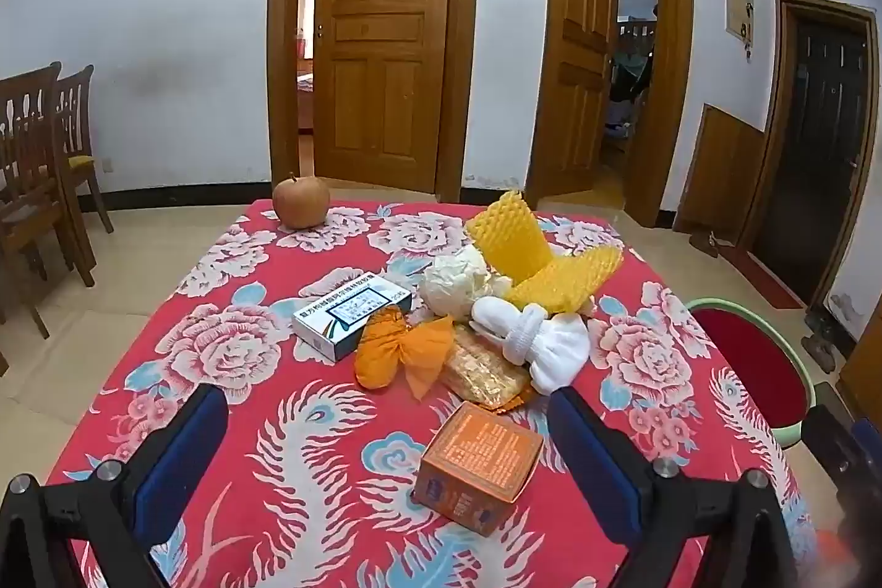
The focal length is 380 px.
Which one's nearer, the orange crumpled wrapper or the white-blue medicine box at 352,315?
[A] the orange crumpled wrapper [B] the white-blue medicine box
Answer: [A]
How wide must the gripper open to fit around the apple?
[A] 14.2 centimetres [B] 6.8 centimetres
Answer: [B]
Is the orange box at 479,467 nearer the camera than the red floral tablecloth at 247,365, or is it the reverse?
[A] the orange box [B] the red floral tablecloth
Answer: [A]
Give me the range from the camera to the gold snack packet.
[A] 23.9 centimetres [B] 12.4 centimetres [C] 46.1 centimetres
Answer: [A]
